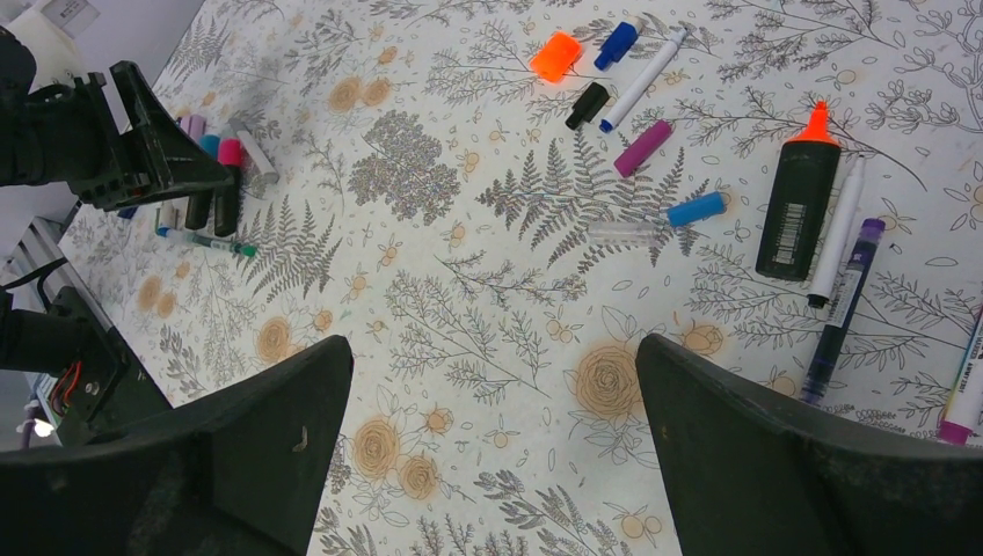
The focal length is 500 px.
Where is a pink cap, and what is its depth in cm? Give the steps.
Position in the image: (656, 133)
Edges: (619, 171), (667, 123)
Size in the image = √((667 - 619)² + (171 - 123)²) = 68 px
True size ≈ 4.2 cm
Depth = focal length · true size / size in the image = 500 · 4.2 / 68 = 30.9 cm
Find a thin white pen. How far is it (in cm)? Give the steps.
Position in the image: (623, 107)
Edges: (603, 131), (685, 29)
Size in the image = √((685 - 603)² + (131 - 29)²) = 131 px
True size ≈ 8.7 cm
Depth = focal length · true size / size in the image = 500 · 8.7 / 131 = 33.2 cm
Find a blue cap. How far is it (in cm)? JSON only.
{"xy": [707, 205], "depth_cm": 28.5}
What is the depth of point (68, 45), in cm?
37.7
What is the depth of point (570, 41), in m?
0.36
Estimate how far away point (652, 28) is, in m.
0.34
